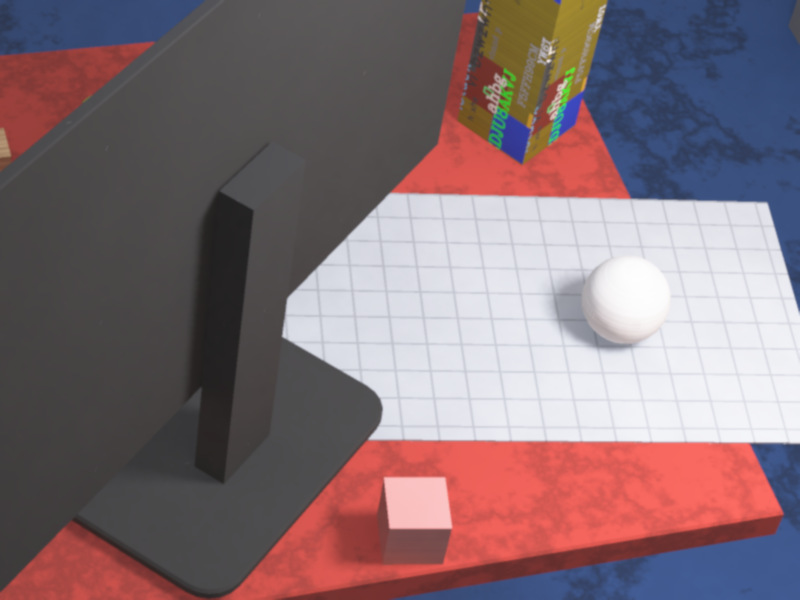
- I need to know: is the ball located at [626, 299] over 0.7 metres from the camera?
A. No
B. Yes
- B. Yes
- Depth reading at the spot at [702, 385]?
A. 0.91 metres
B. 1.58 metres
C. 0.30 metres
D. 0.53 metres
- B. 1.58 metres
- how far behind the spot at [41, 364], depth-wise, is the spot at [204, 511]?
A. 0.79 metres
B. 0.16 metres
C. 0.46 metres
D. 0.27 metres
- D. 0.27 metres
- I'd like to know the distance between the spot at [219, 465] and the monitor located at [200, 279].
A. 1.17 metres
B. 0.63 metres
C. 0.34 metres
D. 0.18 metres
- D. 0.18 metres
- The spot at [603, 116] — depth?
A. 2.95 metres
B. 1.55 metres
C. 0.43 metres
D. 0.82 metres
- A. 2.95 metres
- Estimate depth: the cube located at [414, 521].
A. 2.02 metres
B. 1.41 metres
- B. 1.41 metres
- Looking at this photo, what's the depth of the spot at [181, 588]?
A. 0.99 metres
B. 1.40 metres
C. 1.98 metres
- B. 1.40 metres
